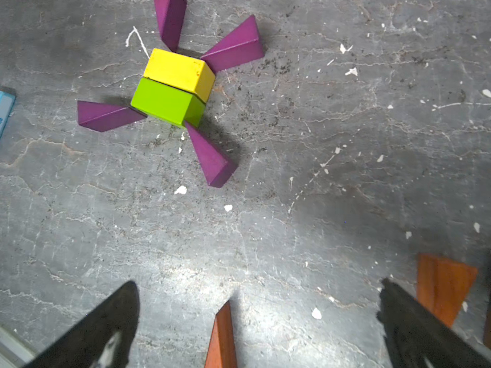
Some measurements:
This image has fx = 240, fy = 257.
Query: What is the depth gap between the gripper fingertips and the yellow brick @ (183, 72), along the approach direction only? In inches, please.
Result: 6.9 in
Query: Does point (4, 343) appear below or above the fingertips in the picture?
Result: below
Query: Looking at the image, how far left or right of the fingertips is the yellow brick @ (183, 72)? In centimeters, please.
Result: left by 7.9 cm
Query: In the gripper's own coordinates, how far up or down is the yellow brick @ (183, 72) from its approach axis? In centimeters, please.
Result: up by 4.9 cm
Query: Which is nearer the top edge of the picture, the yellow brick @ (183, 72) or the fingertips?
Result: the yellow brick @ (183, 72)
